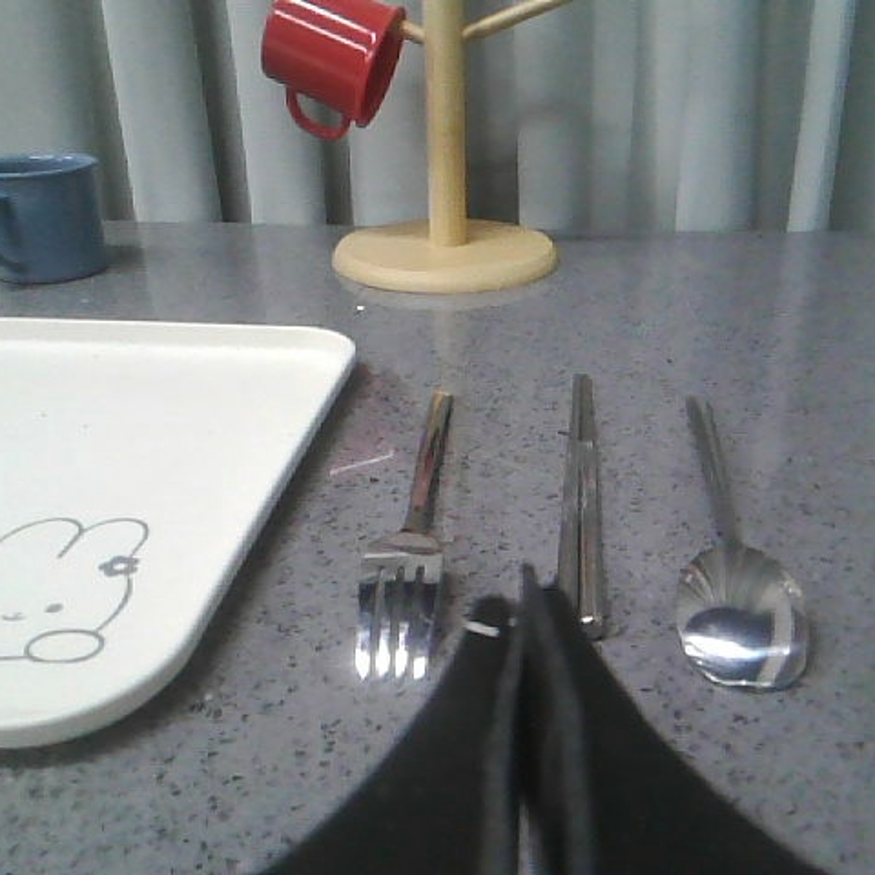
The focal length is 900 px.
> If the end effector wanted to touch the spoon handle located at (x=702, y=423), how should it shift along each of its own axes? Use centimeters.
right by 7.7 cm, down by 6.4 cm and forward by 25.5 cm
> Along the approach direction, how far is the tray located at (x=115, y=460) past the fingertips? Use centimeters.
21.7 cm
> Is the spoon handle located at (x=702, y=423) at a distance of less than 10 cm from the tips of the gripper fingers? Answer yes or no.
no
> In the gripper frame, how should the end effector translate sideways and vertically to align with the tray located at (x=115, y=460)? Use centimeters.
left by 15.4 cm and down by 6.5 cm
